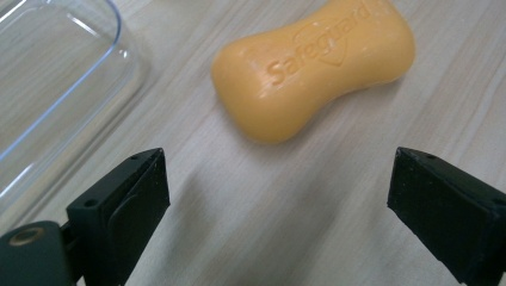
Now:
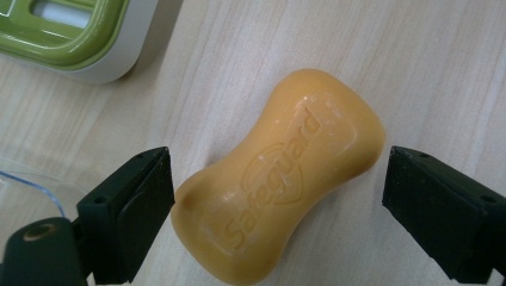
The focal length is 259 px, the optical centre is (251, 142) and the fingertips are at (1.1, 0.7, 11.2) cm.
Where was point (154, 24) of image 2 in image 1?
out of view
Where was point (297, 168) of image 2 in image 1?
[344, 39]
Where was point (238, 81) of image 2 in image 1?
out of view
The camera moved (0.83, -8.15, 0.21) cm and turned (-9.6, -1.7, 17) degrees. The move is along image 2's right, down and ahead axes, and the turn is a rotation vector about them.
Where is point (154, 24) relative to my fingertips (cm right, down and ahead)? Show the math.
Match in image 1: out of view, so can't triangulate
Depth ≈ 13.7 cm
Right of the camera = (x − centre x) × depth ÷ focal length = (154 − 251) × 13.7 ÷ 259 = -5.1 cm
Down from the camera = (y − centre y) × depth ÷ focal length = (24 − 142) × 13.7 ÷ 259 = -6.2 cm
Offset = (right, down, depth) − fingertips = (-5.1, -6.2, 13.7) − (1.1, 0.7, 11.2) = (-6.2, -6.9, 2.5) cm
Is that point where the fingertips would close? no
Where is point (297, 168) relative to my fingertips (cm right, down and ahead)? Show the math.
Match in image 1: (344, 39)
Lens distortion: small
Without the rotation = (344, 39) rotated by (9.6, 1.7, -17) degrees = (317, -44)
Shift in y = -44 − 168 = -212 px
Pixels from centre = -44 − 142 = -186 px
Depth = (focal length × move down − pixels from centre × move ahead) ÷ shift = (259 × (-8.15) − (-186) × 0.21) ÷ (-212) = (-2110.85 − (-39.06)) ÷ (-212) = -2071.79 ÷ (-212) = 9.8 cm
Right of the camera = (x − centre x) × depth ÷ focal length = (297 − 251) × 9.8 ÷ 259 = 1.7 cm
Down from the camera = (y − centre y) × depth ÷ focal length = (168 − 142) × 9.8 ÷ 259 = 1.0 cm
Offset = (right, down, depth) − fingertips = (1.7, 1.0, 9.8) − (1.1, 0.7, 11.2) = (0.6, 0.3, -1.4) cm
Is that point where the fingertips would close? yes
